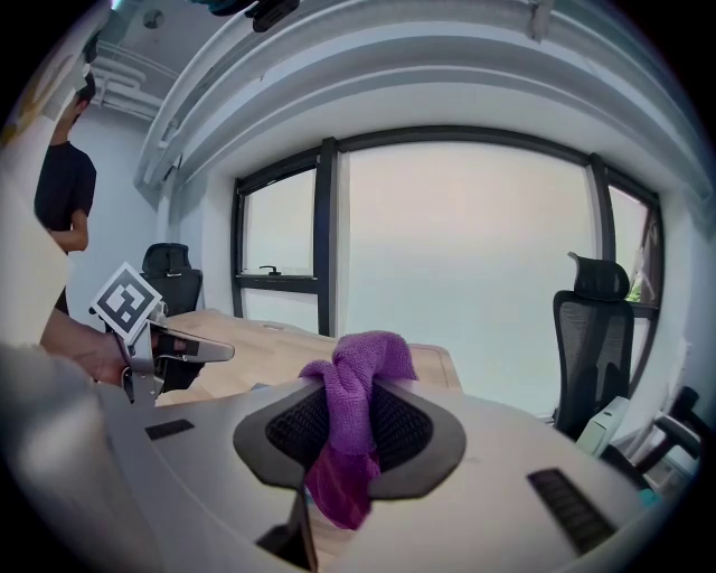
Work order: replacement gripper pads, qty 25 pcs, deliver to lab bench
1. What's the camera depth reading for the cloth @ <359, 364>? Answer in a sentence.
It's roughly 3.4 inches from the lens.
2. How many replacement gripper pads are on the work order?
The work order lists 25 pcs of replacement gripper pads.
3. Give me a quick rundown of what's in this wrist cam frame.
It's a fisheye view of an office-like room with a light wood table, black-framed frosted windows and white pipes or ducts overhead. Fabric is held between dark gripper jaws in the foreground, and a second gripper with a black-and-white square marker is on the left. There are black high-back chairs around, and a person in a dark top stands at the far left.
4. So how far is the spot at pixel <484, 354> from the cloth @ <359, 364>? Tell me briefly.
Approximately 39.0 inches.
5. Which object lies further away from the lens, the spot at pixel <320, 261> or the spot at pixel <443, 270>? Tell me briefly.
Looks like the spot at pixel <320, 261>.
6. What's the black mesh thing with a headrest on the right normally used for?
Sitting on, usually at a desk.
